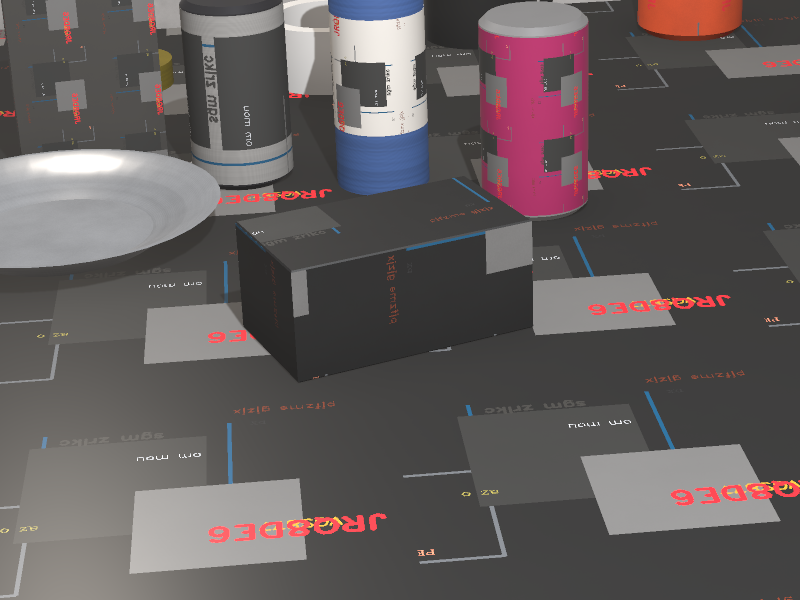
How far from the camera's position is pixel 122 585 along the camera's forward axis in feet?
2.705

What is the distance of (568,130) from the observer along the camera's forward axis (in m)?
1.166

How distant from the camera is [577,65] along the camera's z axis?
3.789 feet

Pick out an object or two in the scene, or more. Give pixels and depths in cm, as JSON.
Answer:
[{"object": "can", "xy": [534, 107], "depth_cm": 115.4}]

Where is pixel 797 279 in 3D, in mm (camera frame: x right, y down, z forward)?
(224, -12, 1091)

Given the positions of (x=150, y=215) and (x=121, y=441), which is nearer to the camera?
(x=121, y=441)

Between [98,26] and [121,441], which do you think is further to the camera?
[98,26]

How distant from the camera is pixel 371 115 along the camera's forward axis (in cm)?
121.6

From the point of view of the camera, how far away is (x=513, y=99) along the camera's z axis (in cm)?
115.5

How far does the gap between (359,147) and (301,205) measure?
0.170ft

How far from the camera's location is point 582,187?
1.191m

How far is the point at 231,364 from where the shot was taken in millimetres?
1019

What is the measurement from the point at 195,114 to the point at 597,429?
0.423 meters

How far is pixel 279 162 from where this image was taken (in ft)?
4.124

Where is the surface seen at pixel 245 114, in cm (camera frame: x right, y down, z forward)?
(-9.8, -11.8, 123.2)

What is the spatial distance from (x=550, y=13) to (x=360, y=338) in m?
0.275

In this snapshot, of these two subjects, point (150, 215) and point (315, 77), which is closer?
point (150, 215)

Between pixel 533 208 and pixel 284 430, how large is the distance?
0.967 ft
